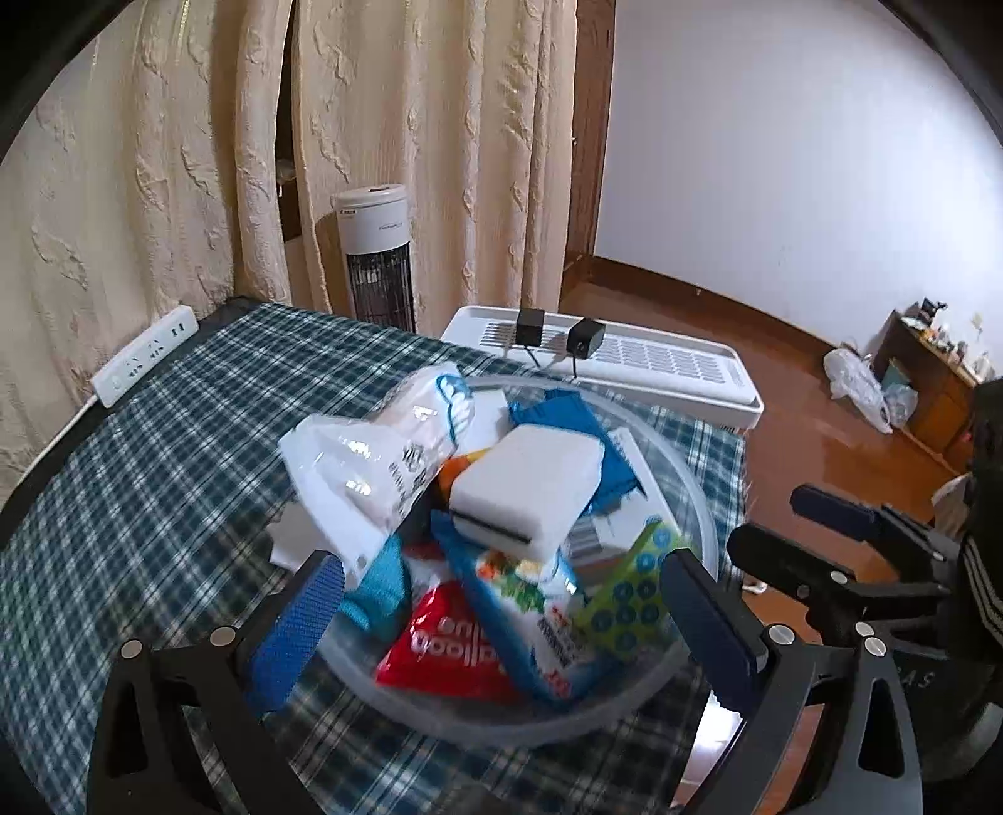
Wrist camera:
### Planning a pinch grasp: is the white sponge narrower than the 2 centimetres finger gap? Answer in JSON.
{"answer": false}

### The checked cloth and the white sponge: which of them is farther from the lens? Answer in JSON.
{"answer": "checked cloth"}

